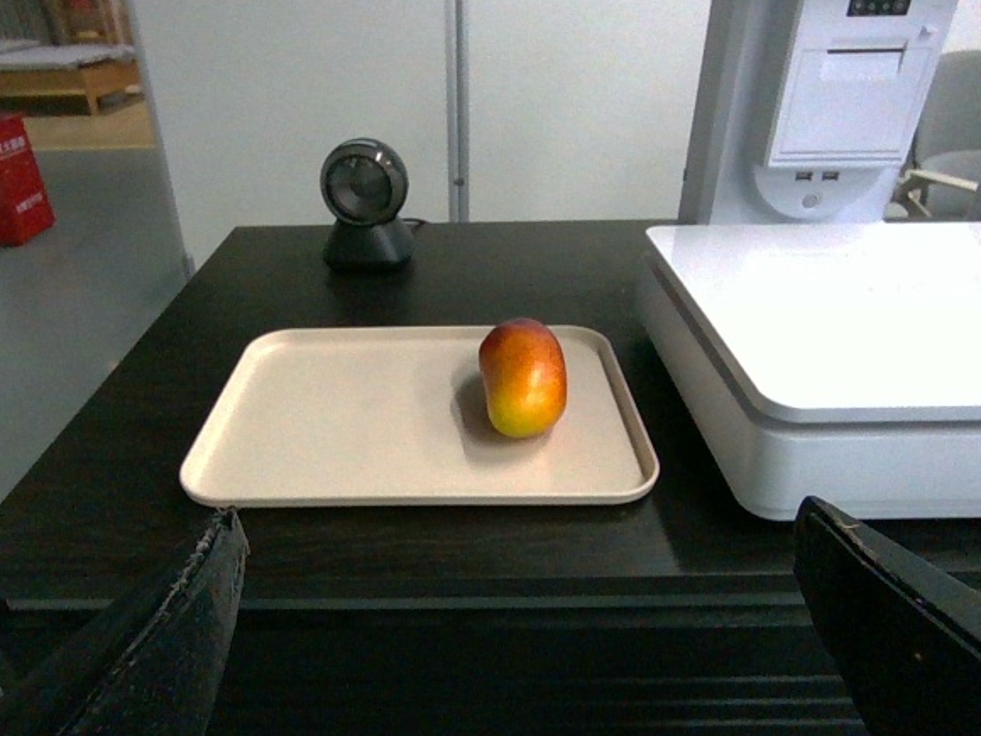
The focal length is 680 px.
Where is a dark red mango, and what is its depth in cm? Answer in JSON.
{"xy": [525, 378], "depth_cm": 44.4}
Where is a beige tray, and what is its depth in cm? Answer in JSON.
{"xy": [354, 428], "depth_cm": 48.2}
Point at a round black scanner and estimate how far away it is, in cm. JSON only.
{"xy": [364, 202], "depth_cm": 71.2}
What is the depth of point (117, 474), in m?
0.45
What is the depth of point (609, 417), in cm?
48.5
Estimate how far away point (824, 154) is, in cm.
58.8
